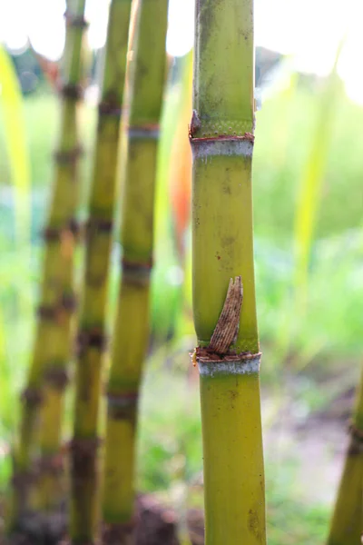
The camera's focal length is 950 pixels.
The estimated depth of the dried leaf sheath from the camera is 0.508 m.
The surface at x=199, y=248 is at a depth of 0.507 m.
The surface at x=243, y=98 lies at roughly 0.504 m from the camera.
